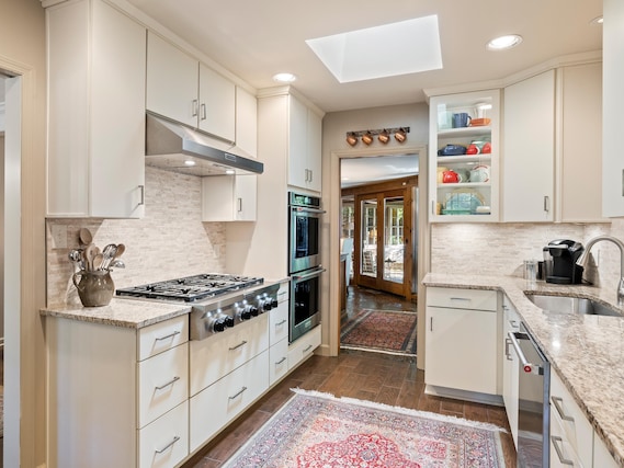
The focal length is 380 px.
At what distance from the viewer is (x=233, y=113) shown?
3.00 metres

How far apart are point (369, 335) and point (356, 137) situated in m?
2.41

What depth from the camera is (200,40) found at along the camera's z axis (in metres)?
2.45

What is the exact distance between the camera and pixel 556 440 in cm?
128

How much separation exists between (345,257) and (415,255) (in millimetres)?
1757

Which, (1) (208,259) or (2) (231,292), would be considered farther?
(1) (208,259)

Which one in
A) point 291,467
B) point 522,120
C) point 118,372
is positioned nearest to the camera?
point 118,372

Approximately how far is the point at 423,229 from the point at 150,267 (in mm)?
2445

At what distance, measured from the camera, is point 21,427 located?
1885mm

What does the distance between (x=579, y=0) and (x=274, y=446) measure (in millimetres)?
3008

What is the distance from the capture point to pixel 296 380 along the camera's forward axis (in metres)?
3.32

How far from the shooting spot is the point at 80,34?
6.19 feet

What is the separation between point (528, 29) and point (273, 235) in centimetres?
225

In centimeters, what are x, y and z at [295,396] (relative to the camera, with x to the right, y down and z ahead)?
(-13, 128, 302)

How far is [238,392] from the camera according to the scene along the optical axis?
2489 millimetres

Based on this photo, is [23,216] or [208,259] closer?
[23,216]

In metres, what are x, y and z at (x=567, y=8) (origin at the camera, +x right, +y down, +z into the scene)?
(1.39, -1.23, 2.12)

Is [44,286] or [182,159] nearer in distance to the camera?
[44,286]

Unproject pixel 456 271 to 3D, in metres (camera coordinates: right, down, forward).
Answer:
(1.32, 0.34, 3.53)

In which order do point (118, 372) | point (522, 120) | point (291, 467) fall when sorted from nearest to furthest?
point (118, 372) < point (291, 467) < point (522, 120)

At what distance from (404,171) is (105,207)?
18.6 feet

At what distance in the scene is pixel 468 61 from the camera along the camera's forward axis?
2.80 metres

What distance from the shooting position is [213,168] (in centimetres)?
274
